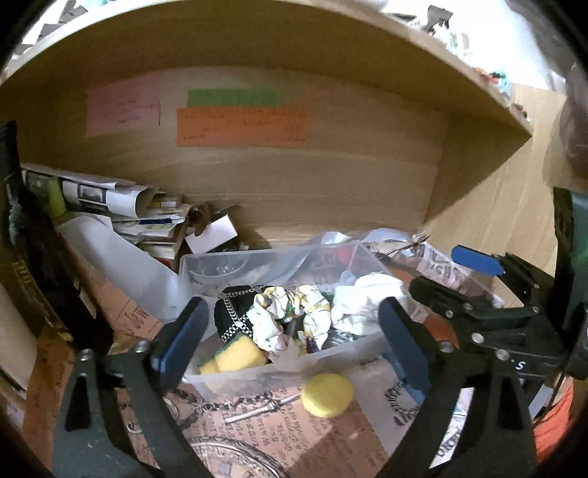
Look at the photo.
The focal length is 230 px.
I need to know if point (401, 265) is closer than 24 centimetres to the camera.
Nope

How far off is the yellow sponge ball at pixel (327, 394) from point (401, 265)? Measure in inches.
Just about 13.9 inches.

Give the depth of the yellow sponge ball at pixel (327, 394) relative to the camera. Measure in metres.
The camera is 0.168 metres from the yellow sponge ball at pixel (327, 394).

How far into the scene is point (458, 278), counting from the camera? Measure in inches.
14.9 inches.

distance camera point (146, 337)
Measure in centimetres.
20.6 centimetres from the camera.

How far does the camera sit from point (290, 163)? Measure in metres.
0.356 metres or so.

